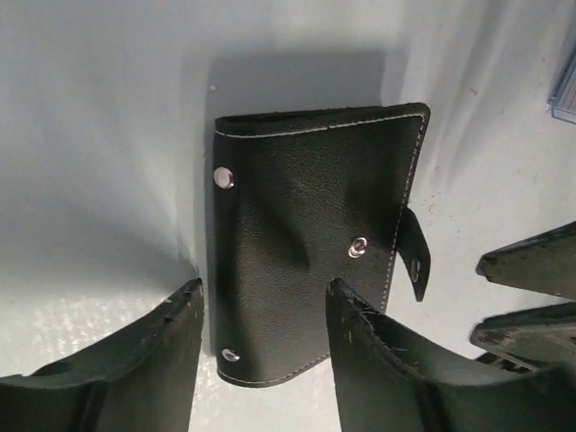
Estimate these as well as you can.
measured fingertip distance to the small shiny stud near (359,247):
42 mm
the card holder near (309,206) distance from lens:
139 mm
L/R of the card holder near (309,206) w.r.t. gripper:
right
